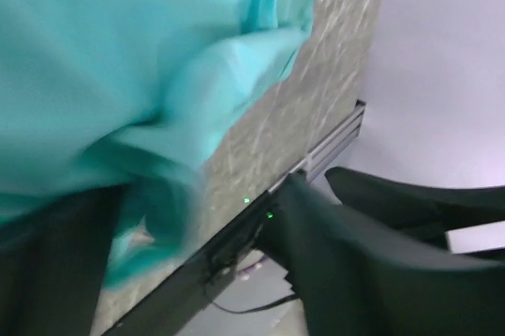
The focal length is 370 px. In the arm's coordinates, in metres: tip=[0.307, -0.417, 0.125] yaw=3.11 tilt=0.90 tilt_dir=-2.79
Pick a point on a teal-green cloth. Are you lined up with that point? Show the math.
Teal-green cloth: pixel (44, 103)
Spot straight below the gripper: (68, 99)
Error right in the image ≈ -0.035 m
Error up in the image ≈ 0.032 m
Image right, in the arm's axes = (cos(yaw), sin(yaw)) = (cos(3.11), sin(3.11)) = (-1.000, 0.032)
Image up, in the arm's axes = (-sin(yaw), cos(yaw)) = (-0.032, -1.000)
Move = error right * image right + error up * image up = -0.035 * (-1.000, 0.032) + 0.032 * (-0.032, -1.000) = (0.034, -0.033) m
Target = tip + move = (0.307, -0.417) + (0.034, -0.033) = (0.341, -0.450) m
Length of the move = sqrt(0.034^2 + (-0.033)^2) = 0.047 m
Lined up (within 0.02 m)? 0.047 >= 0.02, so no
